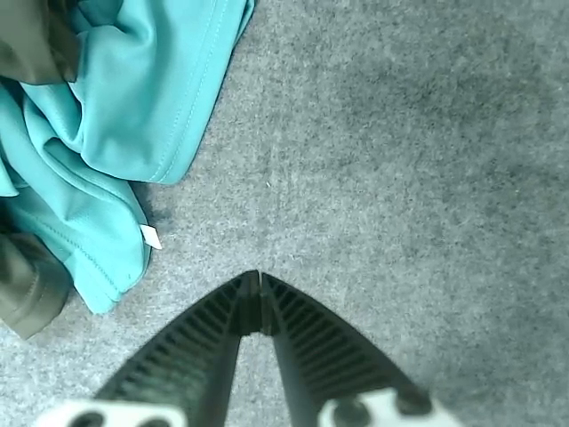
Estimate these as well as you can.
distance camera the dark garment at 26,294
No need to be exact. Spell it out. Two hundred fifteen millimetres.
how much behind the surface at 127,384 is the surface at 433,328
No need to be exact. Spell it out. One hundred fifty-three millimetres.
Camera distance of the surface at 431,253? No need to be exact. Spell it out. Two hundred twenty-nine millimetres.
